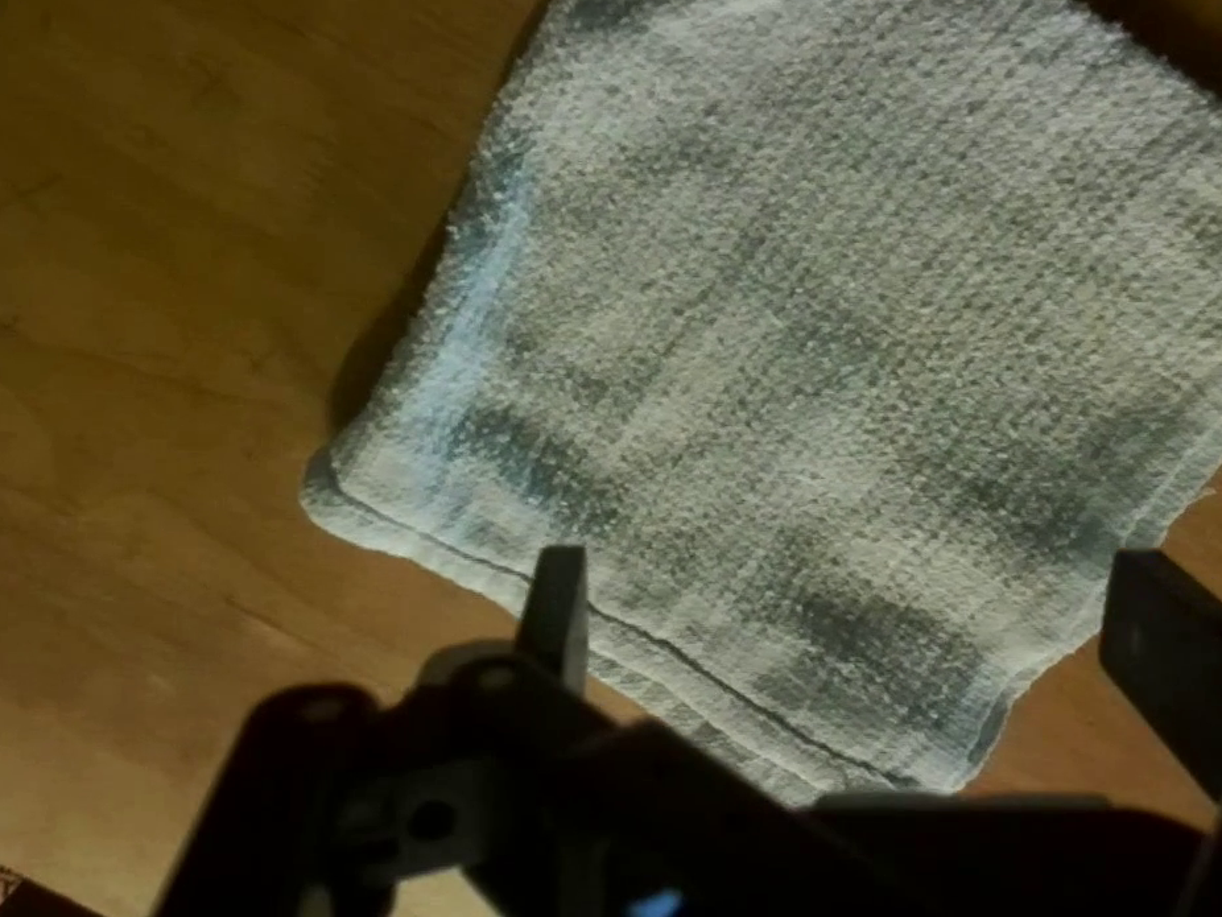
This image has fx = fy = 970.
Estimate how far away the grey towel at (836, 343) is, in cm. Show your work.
Actual span ≈ 19.4 cm
Endpoints: (485, 136), (1161, 535)
Span in pixels = √((1161 - 485)² + (535 - 136)²) = 785 px
Depth = focal length · actual span / span in pixels = 970 · 19.4 / 785 = 24.0 cm
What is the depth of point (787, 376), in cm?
24.4
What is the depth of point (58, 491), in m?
0.294
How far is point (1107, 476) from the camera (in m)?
0.242
